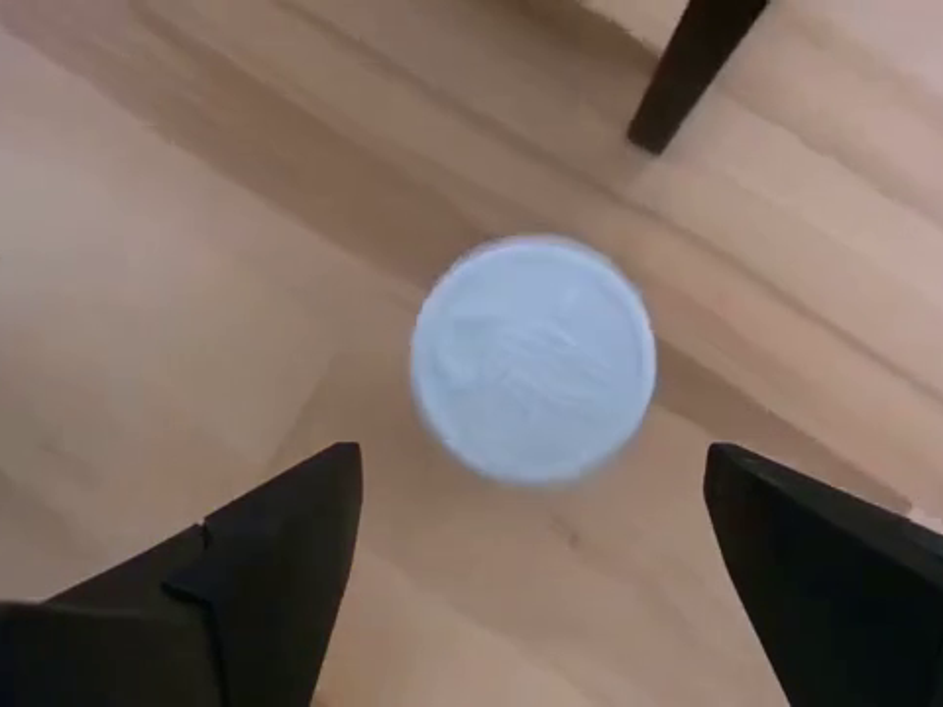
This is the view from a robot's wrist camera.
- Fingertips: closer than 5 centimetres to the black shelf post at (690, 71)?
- No
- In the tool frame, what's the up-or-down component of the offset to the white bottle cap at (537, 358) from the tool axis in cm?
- Up: 2.1 centimetres
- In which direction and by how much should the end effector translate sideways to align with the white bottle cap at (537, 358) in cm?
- Left: 0.2 centimetres
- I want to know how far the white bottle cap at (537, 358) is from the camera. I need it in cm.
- 9.7 centimetres
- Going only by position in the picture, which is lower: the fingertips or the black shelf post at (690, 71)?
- The fingertips
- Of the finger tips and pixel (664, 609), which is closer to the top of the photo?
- The finger tips
